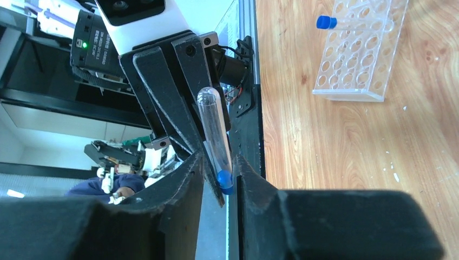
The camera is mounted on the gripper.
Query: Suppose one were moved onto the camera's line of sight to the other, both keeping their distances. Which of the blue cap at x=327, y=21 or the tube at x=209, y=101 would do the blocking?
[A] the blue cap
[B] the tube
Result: B
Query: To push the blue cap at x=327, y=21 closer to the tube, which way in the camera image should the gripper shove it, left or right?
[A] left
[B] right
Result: A
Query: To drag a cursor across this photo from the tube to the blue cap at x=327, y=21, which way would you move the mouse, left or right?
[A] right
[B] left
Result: A
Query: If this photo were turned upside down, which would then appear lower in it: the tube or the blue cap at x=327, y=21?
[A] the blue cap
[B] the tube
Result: A
